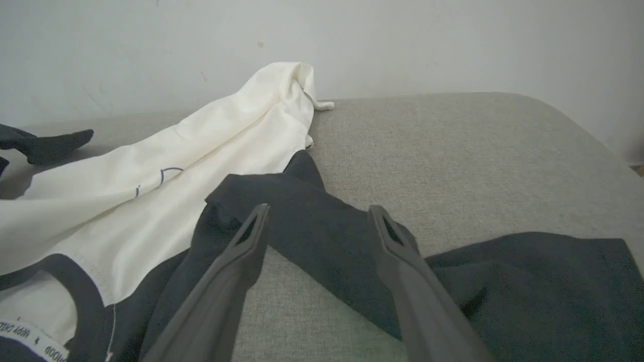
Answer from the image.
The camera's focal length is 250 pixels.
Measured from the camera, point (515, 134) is 27.5 cm away.
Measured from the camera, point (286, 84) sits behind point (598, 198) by 10.4 cm.
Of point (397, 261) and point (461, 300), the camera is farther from point (461, 300).
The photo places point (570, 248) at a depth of 15.9 cm.
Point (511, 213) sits 19.2 cm from the camera.
